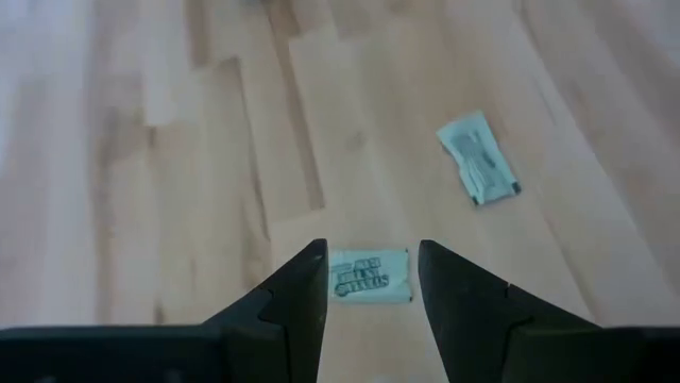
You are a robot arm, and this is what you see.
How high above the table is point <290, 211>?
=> 0.000 m
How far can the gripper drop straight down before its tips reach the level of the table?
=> 0.111 m
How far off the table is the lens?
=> 0.221 m
